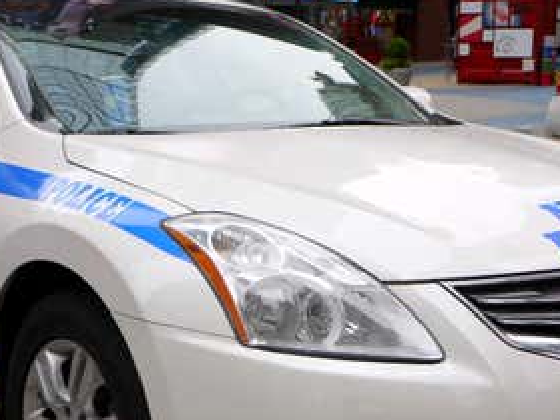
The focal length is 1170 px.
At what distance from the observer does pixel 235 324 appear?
246 cm

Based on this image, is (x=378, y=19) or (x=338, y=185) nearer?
(x=338, y=185)

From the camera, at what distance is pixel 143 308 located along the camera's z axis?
2.59 meters

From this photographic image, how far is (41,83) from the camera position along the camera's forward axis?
3.53 meters

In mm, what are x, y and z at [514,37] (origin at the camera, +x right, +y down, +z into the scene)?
(5435, -3988, 27196)

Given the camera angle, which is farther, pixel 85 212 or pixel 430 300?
pixel 85 212

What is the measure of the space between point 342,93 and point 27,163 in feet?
4.20

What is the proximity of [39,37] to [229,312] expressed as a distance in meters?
1.62

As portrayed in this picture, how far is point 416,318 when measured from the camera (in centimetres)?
243

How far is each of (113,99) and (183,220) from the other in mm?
960

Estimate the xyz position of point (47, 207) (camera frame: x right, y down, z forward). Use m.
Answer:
(-0.60, 0.00, 3.03)

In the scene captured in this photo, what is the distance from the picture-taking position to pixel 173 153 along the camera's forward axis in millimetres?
3106

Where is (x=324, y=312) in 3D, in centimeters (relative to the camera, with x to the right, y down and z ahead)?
(9, 21, 245)

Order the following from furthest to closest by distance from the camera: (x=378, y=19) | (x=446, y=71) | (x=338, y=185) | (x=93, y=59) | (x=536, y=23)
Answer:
(x=378, y=19), (x=446, y=71), (x=536, y=23), (x=93, y=59), (x=338, y=185)

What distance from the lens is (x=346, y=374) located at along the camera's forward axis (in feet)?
7.75

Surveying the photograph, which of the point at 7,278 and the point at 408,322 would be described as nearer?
the point at 408,322

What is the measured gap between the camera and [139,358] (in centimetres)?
260

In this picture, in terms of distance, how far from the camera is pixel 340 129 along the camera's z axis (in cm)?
364

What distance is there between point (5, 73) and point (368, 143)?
3.66ft

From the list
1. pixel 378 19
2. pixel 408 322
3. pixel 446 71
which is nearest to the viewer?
pixel 408 322

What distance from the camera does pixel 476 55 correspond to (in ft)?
92.5

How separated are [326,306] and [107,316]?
59cm

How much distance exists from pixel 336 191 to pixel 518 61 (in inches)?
1003
